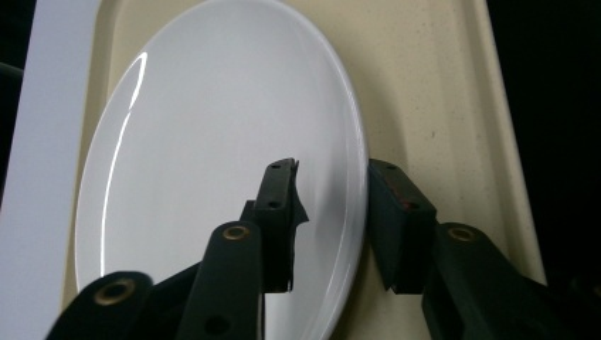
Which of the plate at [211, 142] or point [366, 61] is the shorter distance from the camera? Point [366, 61].
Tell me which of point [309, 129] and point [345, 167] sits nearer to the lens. Point [345, 167].
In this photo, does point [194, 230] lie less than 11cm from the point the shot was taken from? No.
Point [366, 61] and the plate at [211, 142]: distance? 10.4cm.
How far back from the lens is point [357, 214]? 10.0cm.
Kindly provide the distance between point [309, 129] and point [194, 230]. 9.7cm.
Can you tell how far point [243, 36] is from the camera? 18.2cm.
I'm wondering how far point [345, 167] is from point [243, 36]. 11.4cm.
